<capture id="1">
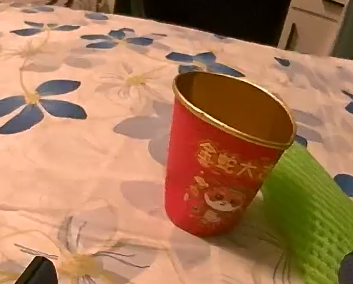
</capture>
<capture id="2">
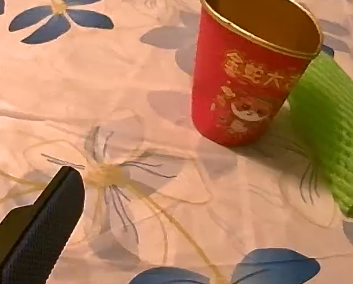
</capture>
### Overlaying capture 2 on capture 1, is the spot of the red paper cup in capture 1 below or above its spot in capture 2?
below

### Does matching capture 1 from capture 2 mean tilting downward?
no

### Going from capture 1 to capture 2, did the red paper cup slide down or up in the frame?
up

